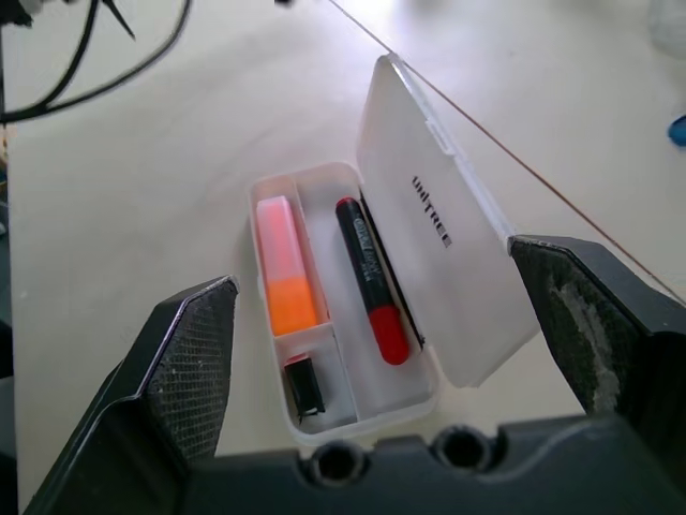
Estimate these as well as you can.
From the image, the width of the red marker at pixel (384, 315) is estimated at 0.017 metres.
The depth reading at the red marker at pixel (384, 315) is 0.252 metres.
